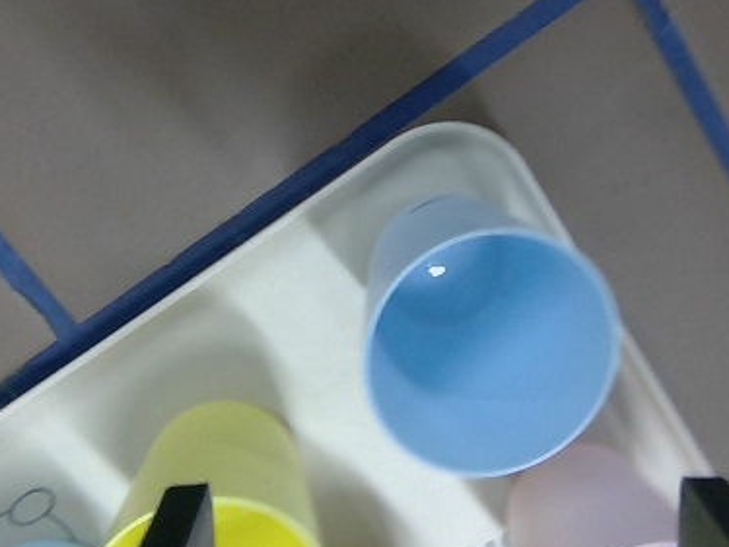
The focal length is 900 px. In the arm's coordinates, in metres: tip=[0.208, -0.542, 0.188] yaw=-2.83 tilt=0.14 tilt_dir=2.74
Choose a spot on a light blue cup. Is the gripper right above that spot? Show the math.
Light blue cup: at (494, 329)
Spot straight below the gripper: (379, 314)
Offset right in the picture: about 0.046 m
Offset up in the picture: about -0.026 m
Picture right, in the arm's axes = (cos(yaw), sin(yaw)) = (cos(-2.83), sin(-2.83)) = (-0.952, -0.307)
Picture up, in the arm's axes = (-sin(yaw), cos(yaw)) = (0.307, -0.952)
Move = offset right * picture right + offset up * picture up = 0.046 * (-0.952, -0.307) + (-0.026) * (0.307, -0.952) = (-0.052, 0.011) m
Goal = tip + move = (0.208, -0.542) + (-0.052, 0.011) = (0.156, -0.531) m
Distance to move = sqrt((-0.052)^2 + 0.011^2) = 0.053 m
Lined up (within 0.02 m)? 0.053 >= 0.02, so no
